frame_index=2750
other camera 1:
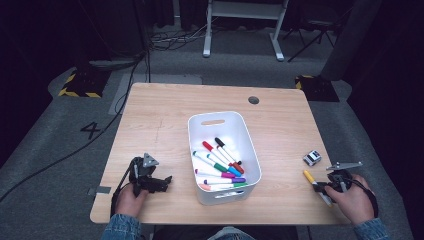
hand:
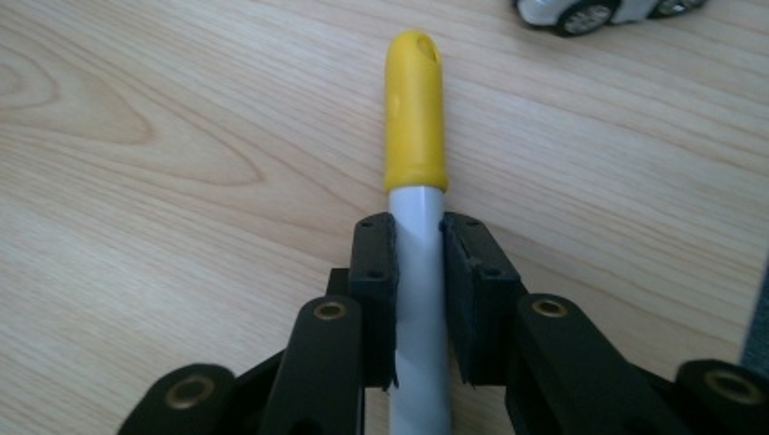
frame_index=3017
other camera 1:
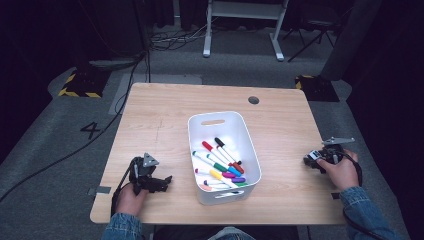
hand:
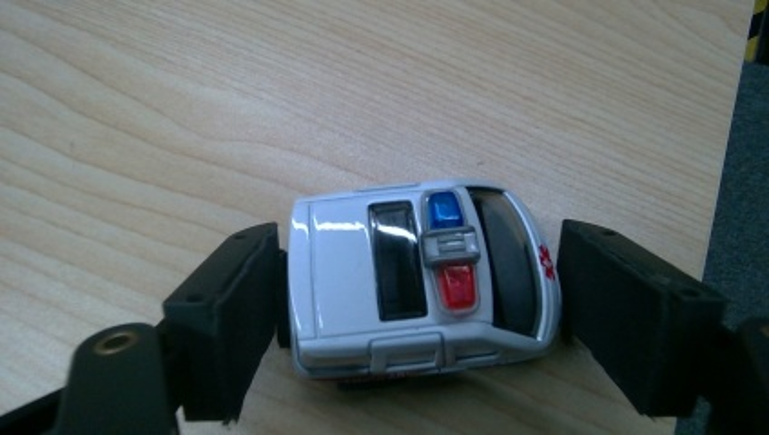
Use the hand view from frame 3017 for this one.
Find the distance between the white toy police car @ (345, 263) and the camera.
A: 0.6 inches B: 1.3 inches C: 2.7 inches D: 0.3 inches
C
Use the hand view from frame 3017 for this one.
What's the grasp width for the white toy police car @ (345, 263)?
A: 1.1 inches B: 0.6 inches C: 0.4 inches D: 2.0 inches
D
